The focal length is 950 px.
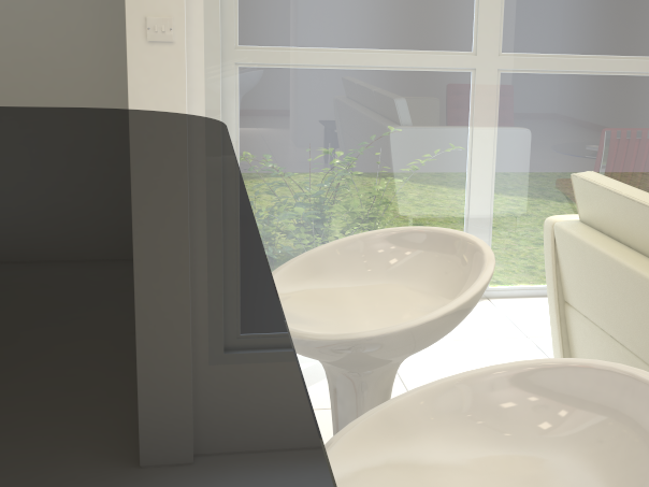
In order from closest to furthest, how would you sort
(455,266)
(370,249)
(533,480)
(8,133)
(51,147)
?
1. (533,480)
2. (51,147)
3. (8,133)
4. (455,266)
5. (370,249)

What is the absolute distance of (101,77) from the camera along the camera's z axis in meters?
8.40

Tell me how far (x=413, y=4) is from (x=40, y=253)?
13.1 ft

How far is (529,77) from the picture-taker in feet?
15.6

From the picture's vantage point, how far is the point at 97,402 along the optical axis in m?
0.51

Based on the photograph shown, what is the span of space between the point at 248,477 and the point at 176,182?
0.79 metres

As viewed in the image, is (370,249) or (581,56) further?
(581,56)

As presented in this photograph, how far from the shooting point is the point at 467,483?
3.61 ft

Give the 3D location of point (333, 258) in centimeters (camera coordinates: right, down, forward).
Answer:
(2, 3, 192)

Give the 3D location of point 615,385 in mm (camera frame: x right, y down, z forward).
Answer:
(352, 172, 1128)

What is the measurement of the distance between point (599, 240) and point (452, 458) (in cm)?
202

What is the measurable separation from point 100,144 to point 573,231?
6.69ft

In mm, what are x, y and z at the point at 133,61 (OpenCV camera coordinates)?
(-848, -812, 4336)

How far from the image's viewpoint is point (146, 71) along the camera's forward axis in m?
4.35

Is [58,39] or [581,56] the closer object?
[581,56]

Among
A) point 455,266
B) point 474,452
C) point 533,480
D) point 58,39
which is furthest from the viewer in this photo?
point 58,39

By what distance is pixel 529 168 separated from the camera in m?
4.86

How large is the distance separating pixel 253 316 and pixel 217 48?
3942 millimetres

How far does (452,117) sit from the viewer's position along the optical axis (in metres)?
4.74

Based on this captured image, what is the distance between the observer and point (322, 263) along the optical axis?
1915mm

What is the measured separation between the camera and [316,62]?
4583 mm

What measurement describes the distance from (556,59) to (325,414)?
2303 mm

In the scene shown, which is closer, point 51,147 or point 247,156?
point 51,147
